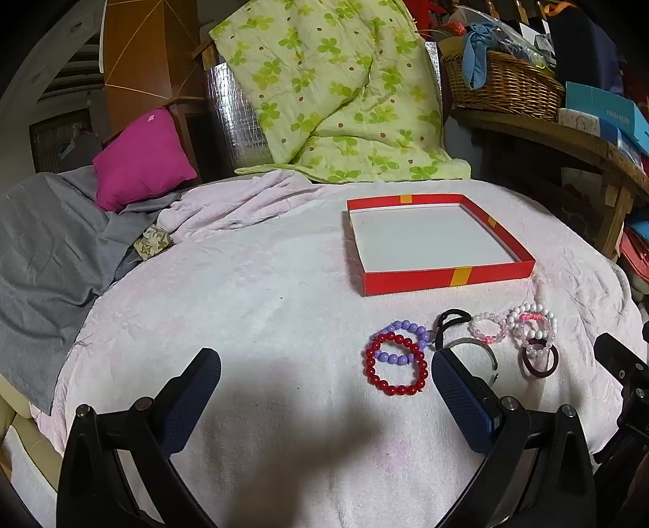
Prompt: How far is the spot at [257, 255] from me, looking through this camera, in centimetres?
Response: Roughly 42.4 centimetres

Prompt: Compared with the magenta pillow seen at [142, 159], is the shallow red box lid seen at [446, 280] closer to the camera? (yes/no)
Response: Yes

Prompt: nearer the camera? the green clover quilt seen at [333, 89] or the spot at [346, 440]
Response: The spot at [346, 440]

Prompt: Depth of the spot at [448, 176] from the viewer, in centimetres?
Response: Roughly 67.4 centimetres

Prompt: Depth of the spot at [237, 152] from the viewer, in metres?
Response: Roughly 0.975 metres

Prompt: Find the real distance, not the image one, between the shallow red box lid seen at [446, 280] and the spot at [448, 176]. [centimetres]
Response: Roughly 56.6 centimetres

